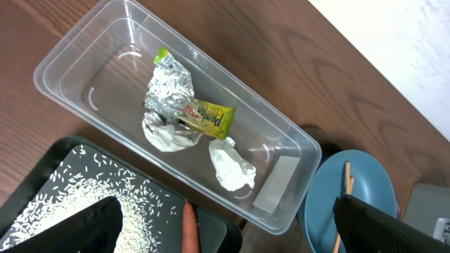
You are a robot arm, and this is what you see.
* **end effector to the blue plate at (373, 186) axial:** 26.3 centimeters.
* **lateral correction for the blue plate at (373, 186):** Right.
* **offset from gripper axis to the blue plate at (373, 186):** 27.5 centimeters right; 21.6 centimeters down.
